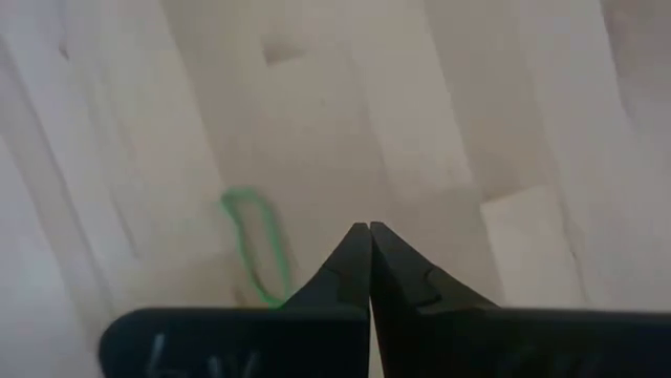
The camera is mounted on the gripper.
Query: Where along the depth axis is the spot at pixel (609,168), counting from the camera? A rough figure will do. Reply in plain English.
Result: Maybe 193 millimetres.
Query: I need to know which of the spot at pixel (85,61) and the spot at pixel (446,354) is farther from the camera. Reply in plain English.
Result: The more distant is the spot at pixel (85,61).
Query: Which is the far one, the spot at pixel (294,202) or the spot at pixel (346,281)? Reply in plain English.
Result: The spot at pixel (294,202), I'd say.
